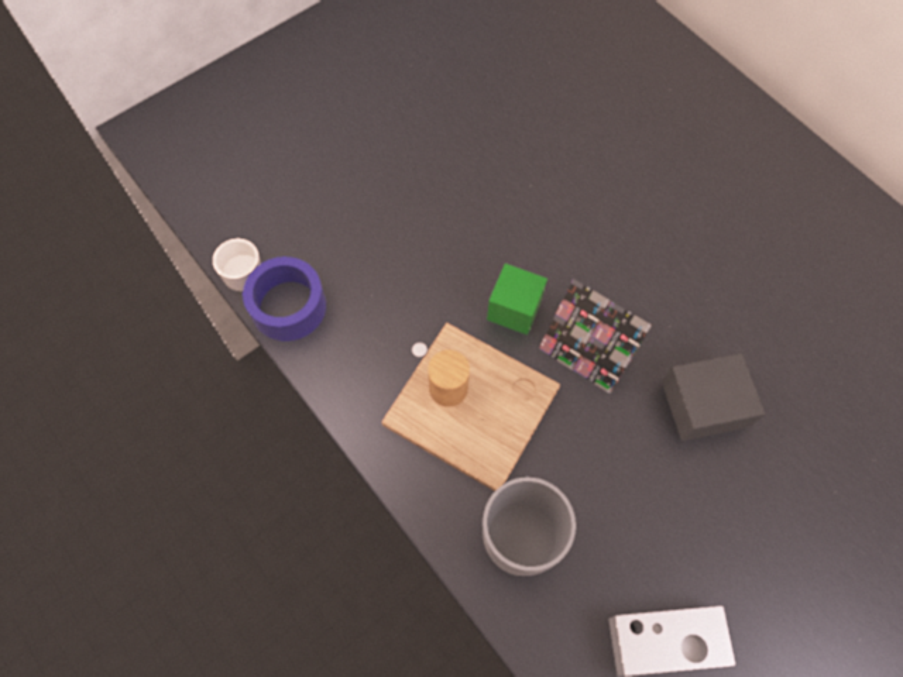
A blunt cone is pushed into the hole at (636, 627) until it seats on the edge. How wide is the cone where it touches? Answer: Roughly 0.7 inches
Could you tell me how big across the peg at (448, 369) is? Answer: Roughly 2.0 inches
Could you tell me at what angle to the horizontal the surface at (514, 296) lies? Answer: Roughly 0°
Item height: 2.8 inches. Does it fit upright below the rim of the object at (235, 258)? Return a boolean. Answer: False
